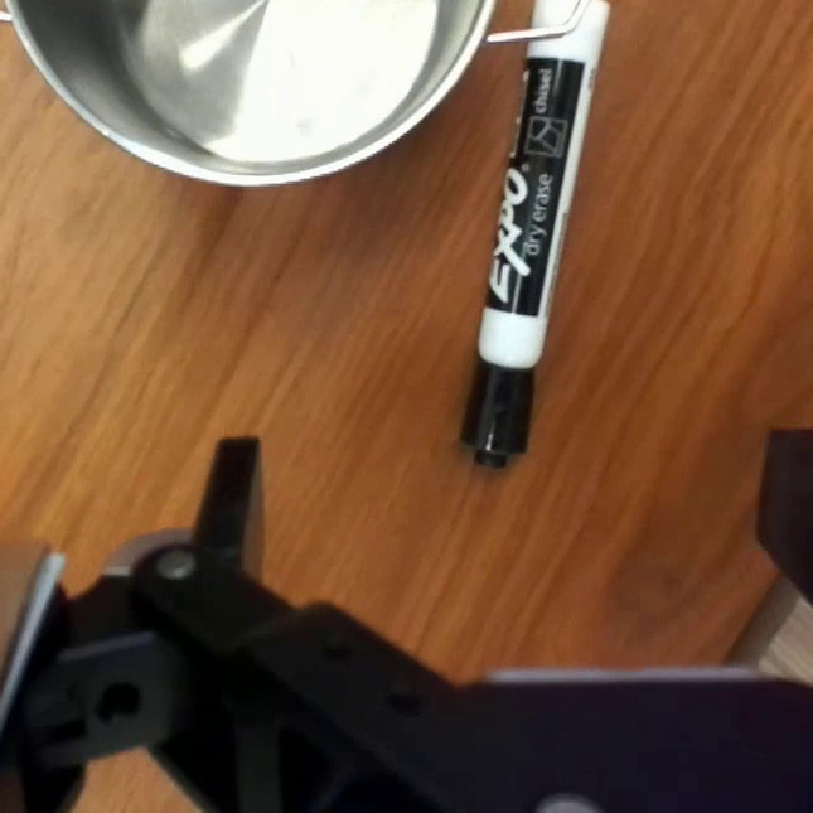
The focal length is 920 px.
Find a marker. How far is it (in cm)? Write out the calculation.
Position in the image: (542, 196)
Edge pixels: (497, 221), (565, 234)
Span in pixels = sqrt((565 - 497)**2 + (234 - 221)**2) = 69 px
Actual span ~ 1.7 cm
Distance from the camera = focal length * actual span / span in pixels = 920 * 1.7 / 69 = 22.7 cm
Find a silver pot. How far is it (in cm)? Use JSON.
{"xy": [294, 93], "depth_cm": 23.5}
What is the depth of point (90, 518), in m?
0.26
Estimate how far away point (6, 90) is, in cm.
23.8
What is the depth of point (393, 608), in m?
0.27
